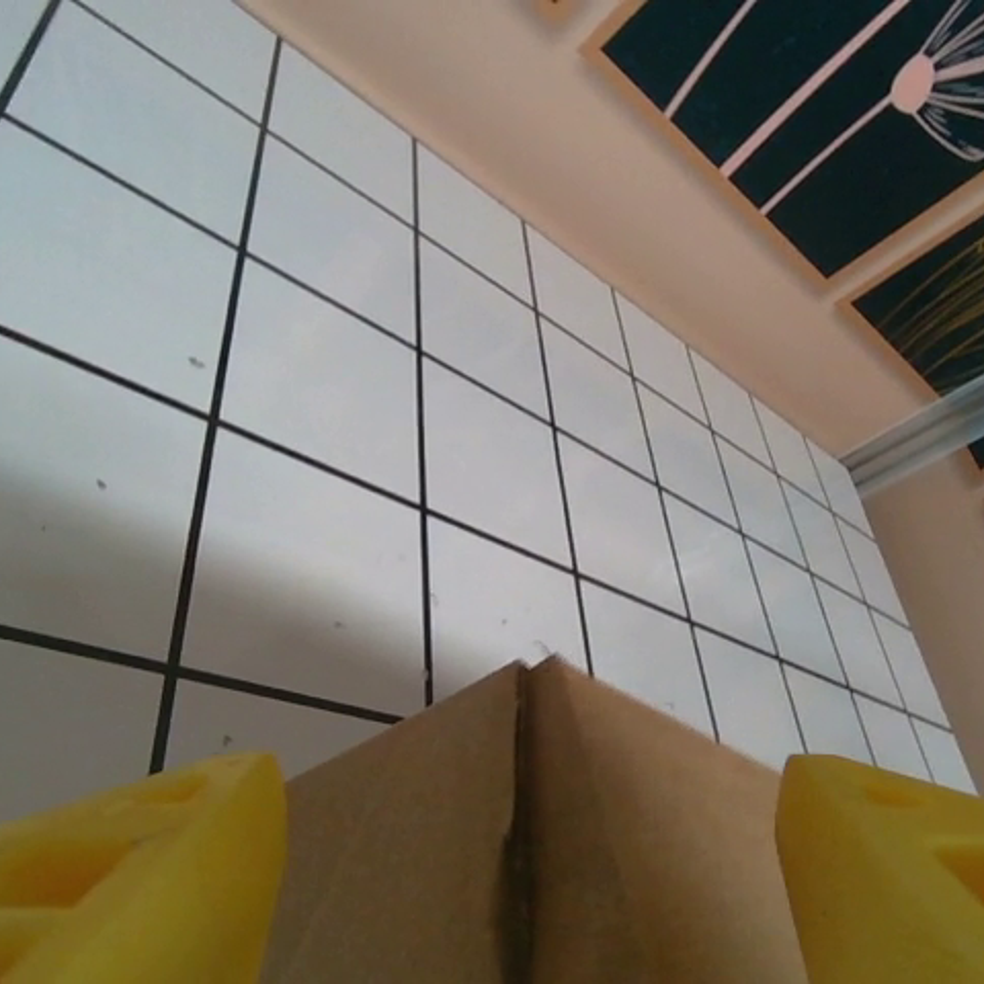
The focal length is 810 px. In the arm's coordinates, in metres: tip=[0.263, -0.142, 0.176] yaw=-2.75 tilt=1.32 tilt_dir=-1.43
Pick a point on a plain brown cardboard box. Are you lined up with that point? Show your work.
Plain brown cardboard box: at (544, 831)
Spot straight below the gripper: (400, 846)
Offset right in the picture ≈ 0.011 m
Offset up in the picture ≈ 0.001 m
Picture right, in the arm's axes = (cos(yaw), sin(yaw)) = (cos(-2.75), sin(-2.75)) = (-0.924, -0.382)
Picture up, in the arm's axes = (-sin(yaw), cos(yaw)) = (0.382, -0.924)
Move = offset right · picture right + offset up · picture up = 0.011 · (-0.924, -0.382) + 0.001 · (0.382, -0.924) = (-0.010, -0.005) m
New position = tip + move = (0.263, -0.142) + (-0.010, -0.005) = (0.253, -0.147) m
Length of the move = √((-0.010)² + (-0.005)²) = 0.011 m
Lined up (within 0.02 m)? 0.011 < 0.02, so yes
